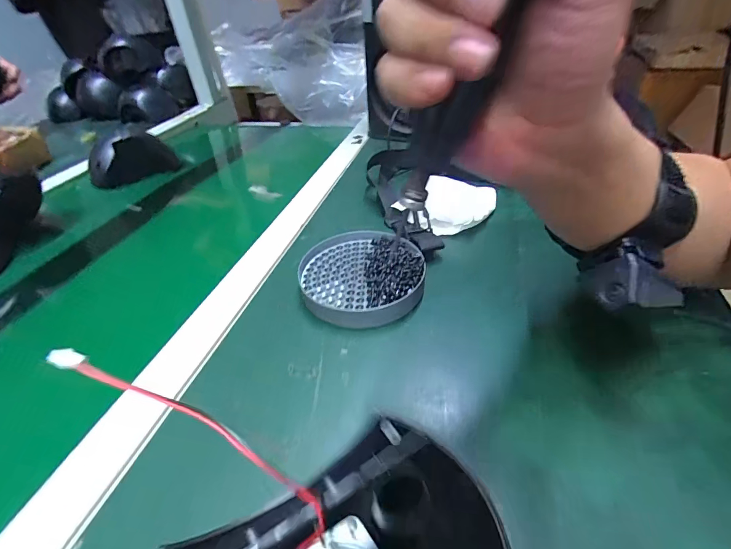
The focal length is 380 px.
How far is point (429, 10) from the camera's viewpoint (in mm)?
127

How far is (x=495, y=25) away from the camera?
0.12m

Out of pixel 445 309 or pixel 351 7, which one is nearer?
pixel 445 309

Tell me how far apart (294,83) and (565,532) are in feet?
3.18

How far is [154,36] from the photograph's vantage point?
1.04 meters

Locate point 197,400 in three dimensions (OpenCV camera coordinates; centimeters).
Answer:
(-12.0, 9.0, 26.8)

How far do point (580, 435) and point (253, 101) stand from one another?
1.17 meters

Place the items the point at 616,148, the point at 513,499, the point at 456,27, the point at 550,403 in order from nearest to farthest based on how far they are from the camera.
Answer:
the point at 456,27 → the point at 616,148 → the point at 513,499 → the point at 550,403

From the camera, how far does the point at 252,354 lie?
306 mm

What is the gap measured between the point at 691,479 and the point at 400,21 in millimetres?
272

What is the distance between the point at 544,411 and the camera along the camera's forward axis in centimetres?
25.7

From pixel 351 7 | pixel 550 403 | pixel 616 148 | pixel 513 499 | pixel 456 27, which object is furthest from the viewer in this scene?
pixel 351 7

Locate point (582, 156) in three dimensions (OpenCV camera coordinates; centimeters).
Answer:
(10.0, -5.5, 17.4)

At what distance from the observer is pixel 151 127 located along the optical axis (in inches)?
33.74

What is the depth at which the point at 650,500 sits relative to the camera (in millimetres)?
200

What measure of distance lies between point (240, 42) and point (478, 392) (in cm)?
95.9

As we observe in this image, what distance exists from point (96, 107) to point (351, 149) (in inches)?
26.36

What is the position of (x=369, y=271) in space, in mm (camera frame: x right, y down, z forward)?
(4, -3, 345)

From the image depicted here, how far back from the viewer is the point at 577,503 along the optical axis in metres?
0.20

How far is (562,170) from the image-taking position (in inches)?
7.01

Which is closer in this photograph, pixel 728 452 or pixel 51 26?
pixel 728 452

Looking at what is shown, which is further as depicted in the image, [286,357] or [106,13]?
[106,13]

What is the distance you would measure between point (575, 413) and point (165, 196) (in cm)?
77.6
